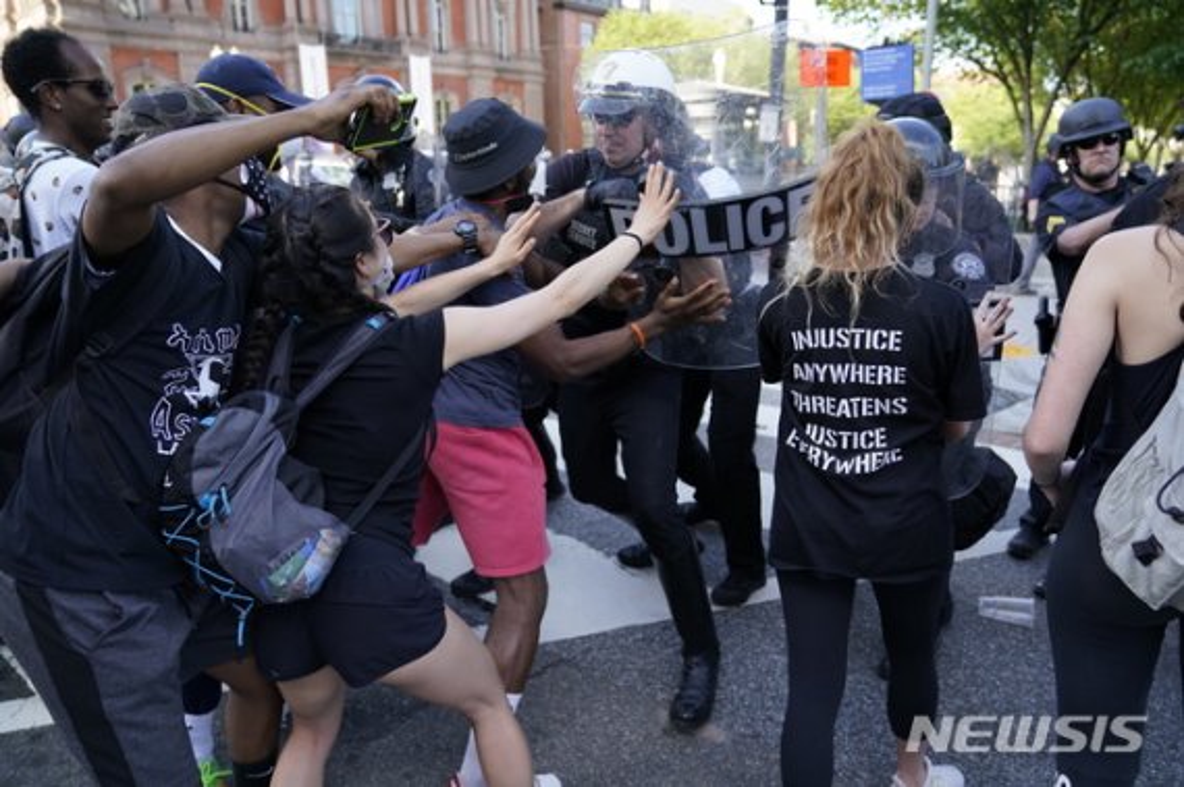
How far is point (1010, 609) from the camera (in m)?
3.396
